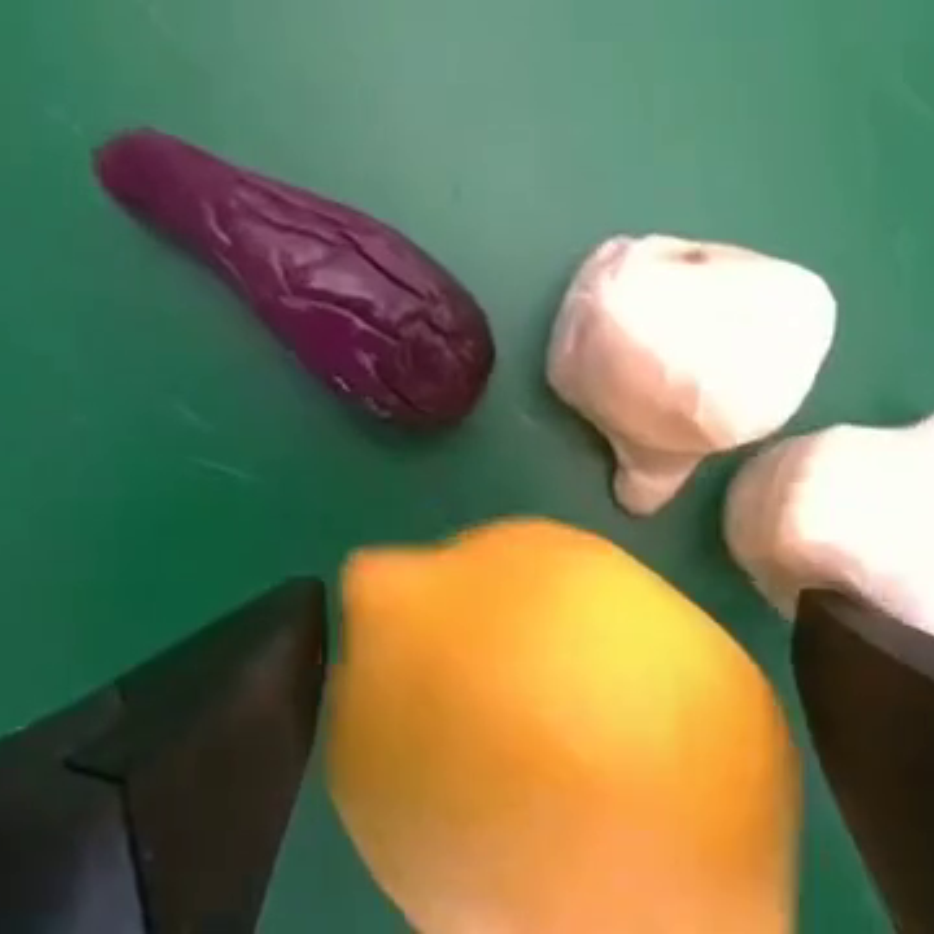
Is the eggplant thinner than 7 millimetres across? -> No.
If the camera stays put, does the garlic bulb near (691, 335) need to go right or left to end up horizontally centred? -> Left.
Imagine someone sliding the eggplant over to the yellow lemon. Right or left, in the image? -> Right.
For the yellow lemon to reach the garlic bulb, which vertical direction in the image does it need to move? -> Up.
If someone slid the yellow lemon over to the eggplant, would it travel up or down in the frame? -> Up.
